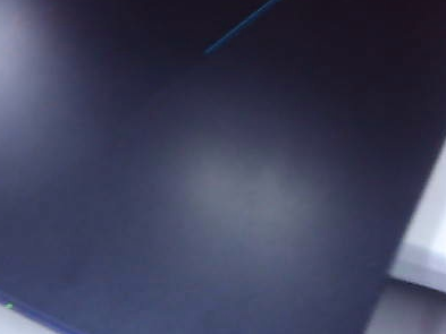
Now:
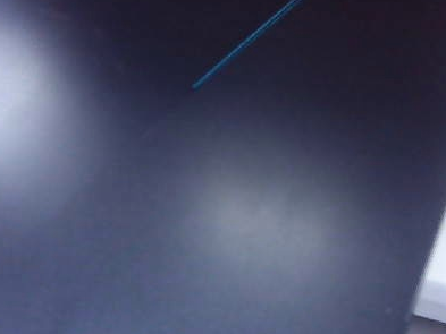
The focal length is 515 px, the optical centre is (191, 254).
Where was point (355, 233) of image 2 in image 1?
[346, 196]
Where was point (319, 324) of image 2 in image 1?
[310, 273]
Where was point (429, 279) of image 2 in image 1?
[408, 242]
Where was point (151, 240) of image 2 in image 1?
[160, 193]
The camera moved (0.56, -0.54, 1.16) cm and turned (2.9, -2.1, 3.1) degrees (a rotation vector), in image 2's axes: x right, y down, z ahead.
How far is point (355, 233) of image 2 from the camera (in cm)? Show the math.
Same point in image 1: (346, 196)
Lens distortion: small
Without the rotation = (346, 196) rotated by (-2.9, 2.1, -3.1) degrees = (363, 213)
Parallax in y = 213 - 233 = -20 px
Pixels from centre = 213 - 254 = -41 px
Depth = (focal length * move down - pixels from centre * move ahead) / parallax = (515 * (-0.54) - (-41) * 1.16) / (-20) = (-278.1 - (-47.56)) / (-20) = -230.54 / (-20) = 11.5 cm
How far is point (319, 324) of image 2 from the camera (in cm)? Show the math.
Same point in image 1: (310, 273)
Lens distortion: small
Without the rotation = (310, 273) rotated by (-2.9, 2.1, -3.1) degrees = (332, 292)
Parallax in y = 292 - 324 = -32 px
Pixels from centre = 292 - 254 = 38 px
Depth = (focal length * move down - pixels from centre * move ahead) / parallax = (515 * (-0.54) - 38 * 1.16) / (-32) = (-278.1 - 44.08) / (-32) = -322.18 / (-32) = 10.1 cm
